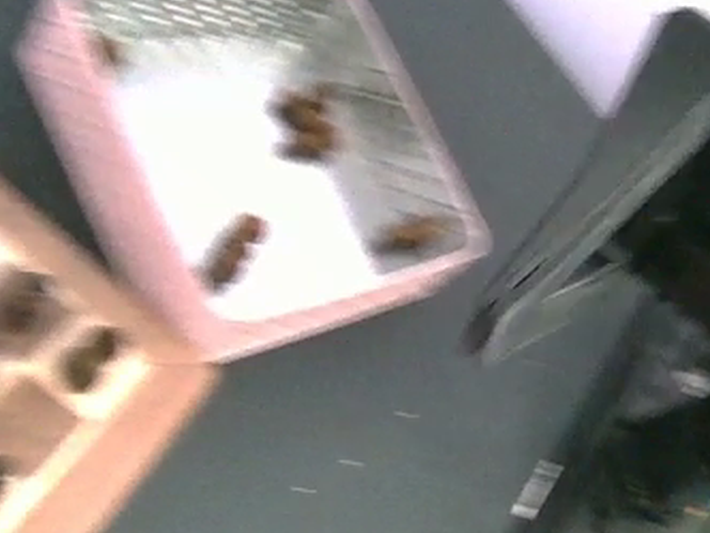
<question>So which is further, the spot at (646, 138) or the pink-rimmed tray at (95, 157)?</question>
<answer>The pink-rimmed tray at (95, 157), by depth.</answer>
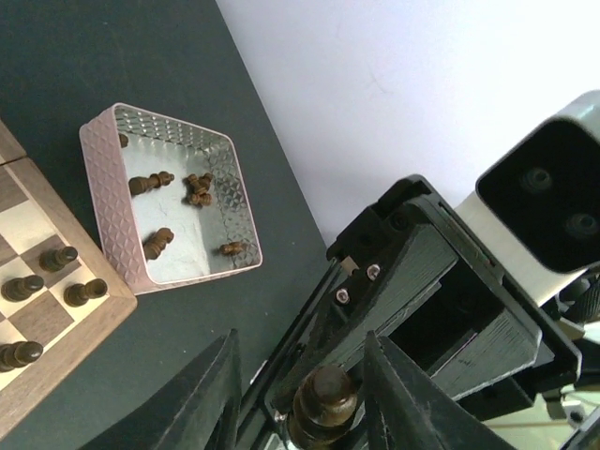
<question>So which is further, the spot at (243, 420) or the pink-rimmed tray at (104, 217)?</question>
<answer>The spot at (243, 420), by depth.</answer>
